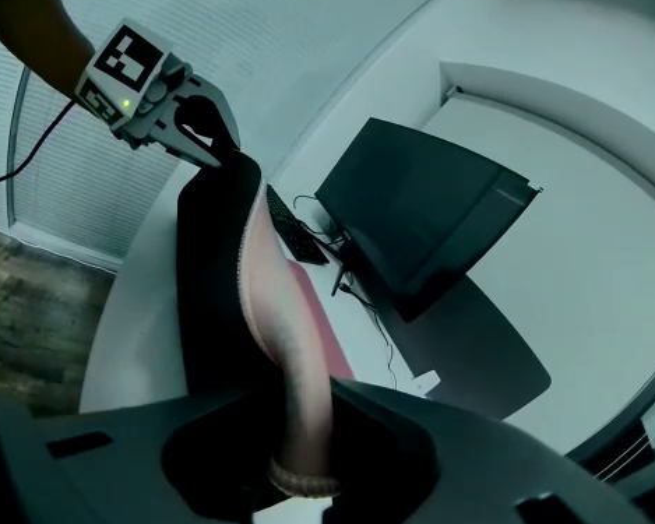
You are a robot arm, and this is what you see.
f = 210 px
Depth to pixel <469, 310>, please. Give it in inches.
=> From the lens, pixel <469, 310> is about 16.9 inches away.
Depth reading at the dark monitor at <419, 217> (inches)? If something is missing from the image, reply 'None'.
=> The distance between the camera and the dark monitor at <419, 217> comes out to 18.5 inches.
